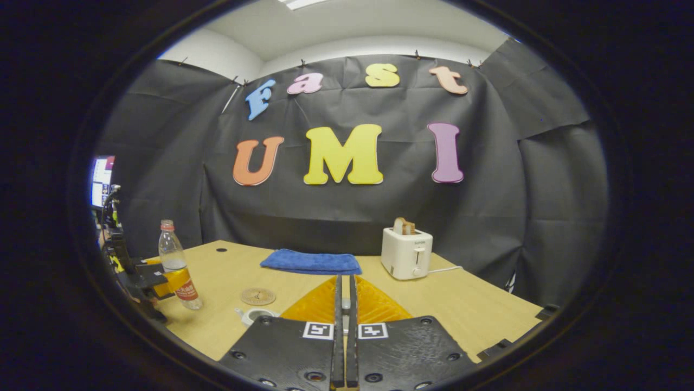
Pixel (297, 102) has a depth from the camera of 82.1 cm.
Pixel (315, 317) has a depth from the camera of 7.7 cm.
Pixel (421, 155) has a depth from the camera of 68.3 cm.
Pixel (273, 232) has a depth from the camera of 86.6 cm.
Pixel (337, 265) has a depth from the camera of 65.2 cm.
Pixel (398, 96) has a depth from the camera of 70.6 cm.
